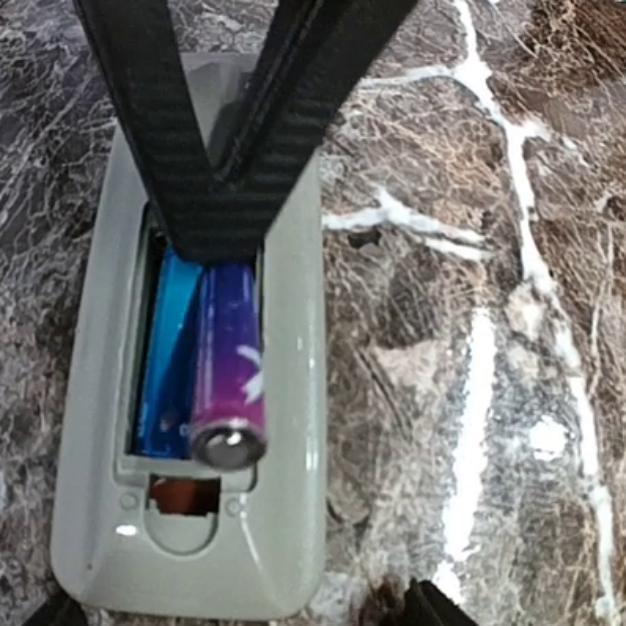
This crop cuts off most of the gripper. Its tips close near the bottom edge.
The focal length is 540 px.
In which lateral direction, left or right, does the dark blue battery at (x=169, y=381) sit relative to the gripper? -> Left.
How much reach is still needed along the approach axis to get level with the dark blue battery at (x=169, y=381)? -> 2 centimeters.
